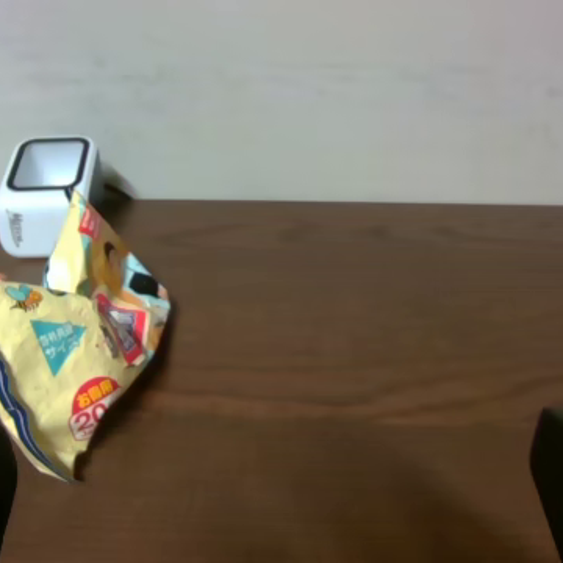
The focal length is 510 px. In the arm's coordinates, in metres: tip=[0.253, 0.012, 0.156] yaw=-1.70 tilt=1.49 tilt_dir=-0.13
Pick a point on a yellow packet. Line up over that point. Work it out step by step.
Yellow packet: pixel (60, 343)
Going straight down, the gripper lands: below the picture
Gap right in the picture ≈ -0.111 m
Gap up in the picture ≈ 0.152 m
Picture right, in the arm's axes = (cos(yaw), sin(yaw)) = (cos(-1.70), sin(-1.70)) = (-0.129, -0.992)
Picture up, in the arm's axes = (-sin(yaw), cos(yaw)) = (0.992, -0.129)
Move = gap right × picture right + gap up × picture up = -0.111 × (-0.129, -0.992) + 0.152 × (0.992, -0.129) = (0.165, 0.091) m
Goal = tip + move = (0.253, 0.012) + (0.165, 0.091) = (0.418, 0.103) m
Length of the move = √(0.165² + 0.091²) = 0.188 m
Already lined up (within 0.02 m)? 0.188 ≥ 0.02, so no
